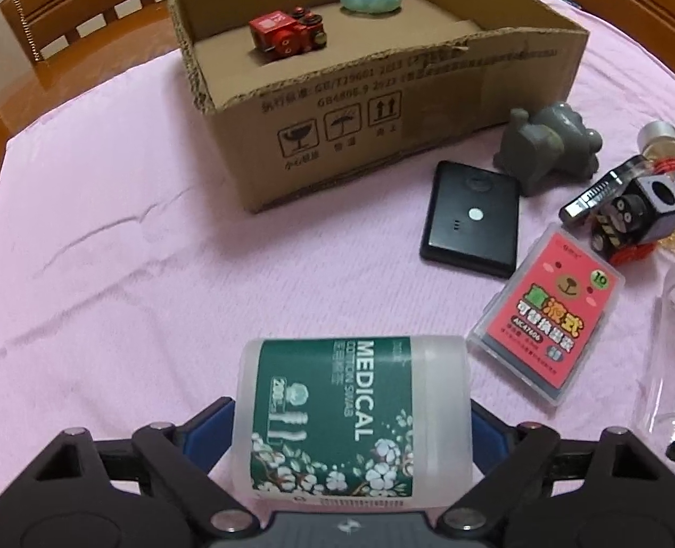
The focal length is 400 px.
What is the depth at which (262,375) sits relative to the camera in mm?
133

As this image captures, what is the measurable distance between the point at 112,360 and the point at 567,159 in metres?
0.282

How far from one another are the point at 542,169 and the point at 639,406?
140 mm

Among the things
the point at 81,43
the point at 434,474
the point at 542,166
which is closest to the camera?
the point at 434,474

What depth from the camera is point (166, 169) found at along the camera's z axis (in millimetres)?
244

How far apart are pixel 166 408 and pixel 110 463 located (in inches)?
3.69

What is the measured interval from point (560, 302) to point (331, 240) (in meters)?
0.120

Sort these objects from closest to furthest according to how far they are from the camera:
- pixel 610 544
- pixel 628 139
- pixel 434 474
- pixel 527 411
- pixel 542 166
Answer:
pixel 610 544, pixel 434 474, pixel 527 411, pixel 542 166, pixel 628 139

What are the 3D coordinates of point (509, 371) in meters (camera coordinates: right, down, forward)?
(0.079, 0.044, 0.166)

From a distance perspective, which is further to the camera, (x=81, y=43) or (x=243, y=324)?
(x=81, y=43)

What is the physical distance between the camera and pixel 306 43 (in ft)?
0.883

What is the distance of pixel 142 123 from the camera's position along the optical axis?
0.275 m

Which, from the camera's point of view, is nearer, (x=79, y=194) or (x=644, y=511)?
(x=644, y=511)

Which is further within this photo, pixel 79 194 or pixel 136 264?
pixel 79 194

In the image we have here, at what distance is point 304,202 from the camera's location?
21.9 centimetres

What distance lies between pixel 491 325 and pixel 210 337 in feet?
0.435

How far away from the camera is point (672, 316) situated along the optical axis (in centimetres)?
17.1

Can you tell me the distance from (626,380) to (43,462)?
0.778ft

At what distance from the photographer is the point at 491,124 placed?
23.5 cm

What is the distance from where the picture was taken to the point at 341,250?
0.203 meters

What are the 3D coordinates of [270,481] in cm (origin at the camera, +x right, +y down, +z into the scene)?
(-2.2, 6.7, 11.6)

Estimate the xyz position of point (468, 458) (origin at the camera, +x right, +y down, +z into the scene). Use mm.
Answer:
(42, 59, 113)

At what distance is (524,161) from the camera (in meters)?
0.203
